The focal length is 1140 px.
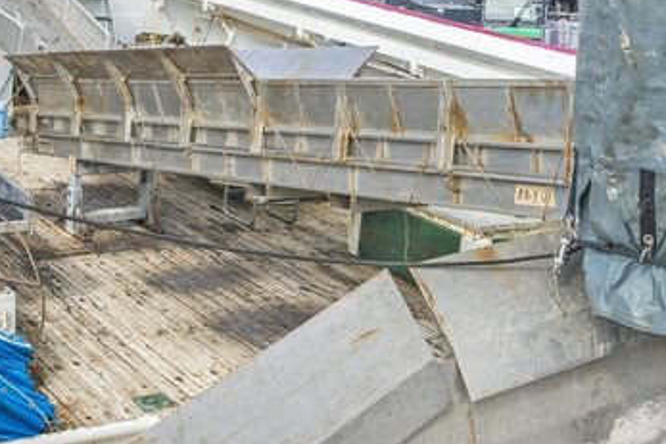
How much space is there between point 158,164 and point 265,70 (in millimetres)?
1300

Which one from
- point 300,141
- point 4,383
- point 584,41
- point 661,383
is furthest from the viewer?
point 300,141

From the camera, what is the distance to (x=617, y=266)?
15.0 ft

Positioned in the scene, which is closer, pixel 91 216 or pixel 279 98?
pixel 279 98

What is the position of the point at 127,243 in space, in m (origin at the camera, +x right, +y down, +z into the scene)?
(-2.06, 0.21, 11.53)

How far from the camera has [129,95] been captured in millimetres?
10234

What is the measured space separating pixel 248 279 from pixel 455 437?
5.97 metres

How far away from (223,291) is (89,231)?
6.62ft

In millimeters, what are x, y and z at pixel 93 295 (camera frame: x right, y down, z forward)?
(-2103, 632, 10100)

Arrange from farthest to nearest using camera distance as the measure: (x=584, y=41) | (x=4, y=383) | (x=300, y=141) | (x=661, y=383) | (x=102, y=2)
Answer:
1. (x=102, y=2)
2. (x=300, y=141)
3. (x=4, y=383)
4. (x=661, y=383)
5. (x=584, y=41)

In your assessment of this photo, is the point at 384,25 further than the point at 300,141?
Yes

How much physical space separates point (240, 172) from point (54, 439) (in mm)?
4122

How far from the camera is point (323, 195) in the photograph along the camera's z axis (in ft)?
31.3

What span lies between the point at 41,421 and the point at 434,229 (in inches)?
157

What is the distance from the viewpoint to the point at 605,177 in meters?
4.51

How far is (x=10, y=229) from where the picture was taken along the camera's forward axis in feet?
31.9

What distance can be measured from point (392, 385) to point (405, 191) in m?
3.96

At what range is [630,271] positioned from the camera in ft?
14.8

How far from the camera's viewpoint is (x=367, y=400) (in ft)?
15.3

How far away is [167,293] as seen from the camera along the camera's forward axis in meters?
10.2

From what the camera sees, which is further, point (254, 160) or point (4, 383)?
point (254, 160)

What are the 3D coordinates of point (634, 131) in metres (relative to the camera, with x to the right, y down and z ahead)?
(1.15, -0.35, 4.36)

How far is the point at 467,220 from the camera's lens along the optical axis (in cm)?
991
